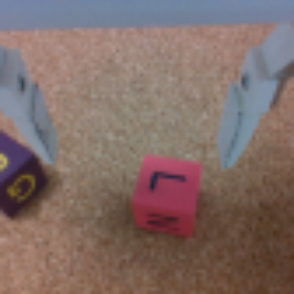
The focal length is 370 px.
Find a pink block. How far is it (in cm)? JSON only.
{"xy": [166, 194], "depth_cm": 20.3}
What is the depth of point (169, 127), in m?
0.272
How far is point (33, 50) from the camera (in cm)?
32.8
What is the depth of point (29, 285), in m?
0.212
